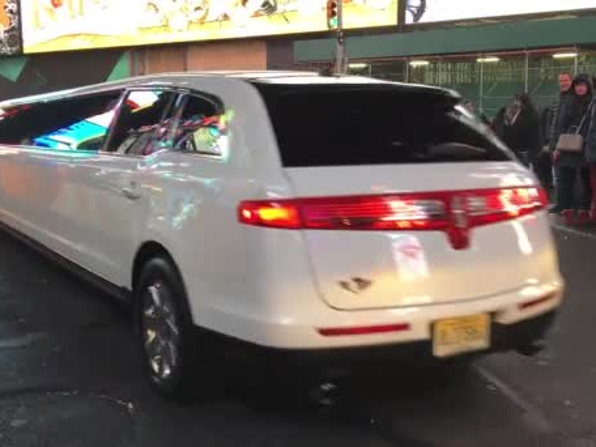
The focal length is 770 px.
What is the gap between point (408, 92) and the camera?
12.9 feet

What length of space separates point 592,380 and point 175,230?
2.43 meters

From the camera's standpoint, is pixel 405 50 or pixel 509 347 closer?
pixel 509 347

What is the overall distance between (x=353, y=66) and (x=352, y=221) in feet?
92.3

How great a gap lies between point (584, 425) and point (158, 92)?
294 cm

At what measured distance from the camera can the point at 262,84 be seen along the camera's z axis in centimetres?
379

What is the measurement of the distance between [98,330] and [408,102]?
8.83ft

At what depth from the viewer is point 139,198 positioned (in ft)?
14.1

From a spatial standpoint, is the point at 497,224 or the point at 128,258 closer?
the point at 497,224

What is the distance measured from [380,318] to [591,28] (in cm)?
2159

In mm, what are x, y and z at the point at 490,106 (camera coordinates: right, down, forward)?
(6521, -3958, 25881)

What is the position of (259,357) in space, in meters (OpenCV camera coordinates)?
(-0.17, 0.58, 3.34)

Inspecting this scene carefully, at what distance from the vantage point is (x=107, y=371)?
14.6ft

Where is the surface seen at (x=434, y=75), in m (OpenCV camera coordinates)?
(5.04, -5.48, 28.33)

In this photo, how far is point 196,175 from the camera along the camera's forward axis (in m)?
3.74

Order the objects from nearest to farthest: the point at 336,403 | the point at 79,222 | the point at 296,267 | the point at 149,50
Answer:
the point at 296,267, the point at 336,403, the point at 79,222, the point at 149,50

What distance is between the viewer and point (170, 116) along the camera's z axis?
4325 millimetres

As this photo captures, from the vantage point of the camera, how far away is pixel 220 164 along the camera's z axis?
3.63 m

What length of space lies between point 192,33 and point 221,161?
112 ft

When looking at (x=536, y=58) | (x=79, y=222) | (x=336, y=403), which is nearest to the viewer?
(x=336, y=403)

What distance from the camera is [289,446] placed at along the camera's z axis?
3489 mm

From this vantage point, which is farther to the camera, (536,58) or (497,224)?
(536,58)

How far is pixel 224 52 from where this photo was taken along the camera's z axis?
1436 inches
